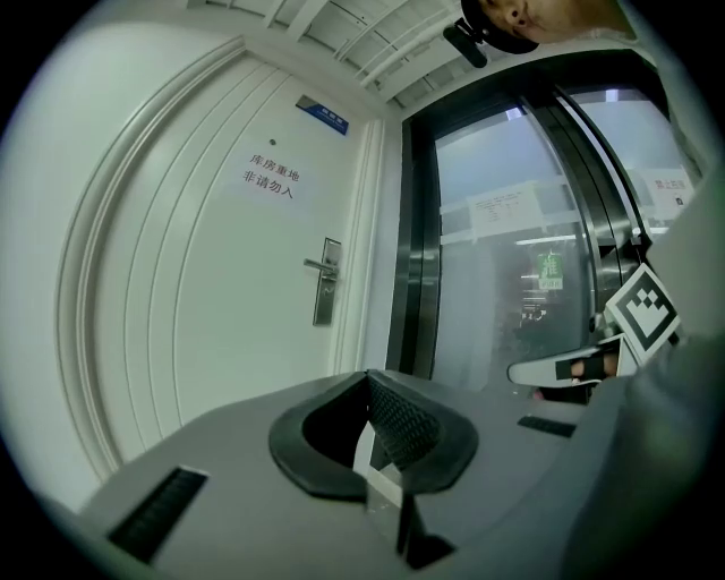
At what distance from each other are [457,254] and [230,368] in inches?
42.83

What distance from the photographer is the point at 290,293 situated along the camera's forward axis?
1.881ft

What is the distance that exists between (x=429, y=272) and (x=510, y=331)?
50.0 centimetres

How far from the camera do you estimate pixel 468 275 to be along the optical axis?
77.5 centimetres

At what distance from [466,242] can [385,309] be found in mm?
548

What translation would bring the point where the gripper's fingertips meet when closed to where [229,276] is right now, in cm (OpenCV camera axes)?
(-42.7, -8.8, 34.2)

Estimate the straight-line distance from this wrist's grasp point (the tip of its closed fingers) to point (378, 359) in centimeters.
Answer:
76.4

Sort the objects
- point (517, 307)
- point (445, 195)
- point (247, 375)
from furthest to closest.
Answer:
point (445, 195) > point (517, 307) > point (247, 375)

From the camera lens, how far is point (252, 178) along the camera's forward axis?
0.490 metres

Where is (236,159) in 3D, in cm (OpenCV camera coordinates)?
(-46.3, -46.7, 44.6)

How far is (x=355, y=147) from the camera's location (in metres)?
0.805

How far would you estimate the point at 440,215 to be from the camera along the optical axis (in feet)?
3.056

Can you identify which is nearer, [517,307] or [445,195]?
[517,307]

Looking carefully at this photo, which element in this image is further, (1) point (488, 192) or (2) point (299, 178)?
(1) point (488, 192)

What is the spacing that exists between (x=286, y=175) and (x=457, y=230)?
871mm

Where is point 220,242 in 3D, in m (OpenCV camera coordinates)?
(-0.449, -0.141, 0.434)

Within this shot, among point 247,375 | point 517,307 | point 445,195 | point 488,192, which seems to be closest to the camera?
point 247,375

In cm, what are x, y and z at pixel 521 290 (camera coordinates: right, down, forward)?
(66.6, 1.1, 57.9)

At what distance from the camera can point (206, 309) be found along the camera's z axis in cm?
40.6

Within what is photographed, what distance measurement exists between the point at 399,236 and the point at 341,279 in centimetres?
47.2

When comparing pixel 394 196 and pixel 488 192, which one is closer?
pixel 488 192

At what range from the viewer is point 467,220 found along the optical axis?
810mm

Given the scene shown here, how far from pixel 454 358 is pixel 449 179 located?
1053 mm

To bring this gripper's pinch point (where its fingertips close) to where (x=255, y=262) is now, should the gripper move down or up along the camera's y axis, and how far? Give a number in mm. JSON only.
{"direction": "up", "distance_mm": 138}

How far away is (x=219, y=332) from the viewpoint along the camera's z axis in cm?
42.5

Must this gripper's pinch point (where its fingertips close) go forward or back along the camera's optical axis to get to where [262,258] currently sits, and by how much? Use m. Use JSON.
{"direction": "forward", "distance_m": 0.407}

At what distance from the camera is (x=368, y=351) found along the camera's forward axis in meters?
0.769
